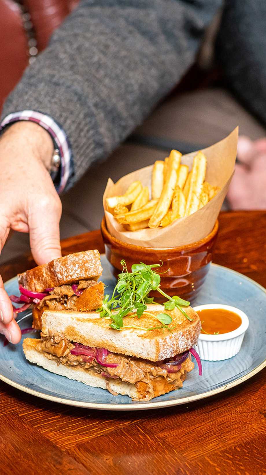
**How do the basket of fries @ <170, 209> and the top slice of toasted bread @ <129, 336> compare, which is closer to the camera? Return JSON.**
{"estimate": "top slice of toasted bread"}

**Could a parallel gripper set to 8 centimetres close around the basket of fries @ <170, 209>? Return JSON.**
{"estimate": false}

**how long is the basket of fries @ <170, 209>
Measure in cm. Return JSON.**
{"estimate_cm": 17.6}

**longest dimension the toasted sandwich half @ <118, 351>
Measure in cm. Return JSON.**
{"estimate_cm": 14.2}

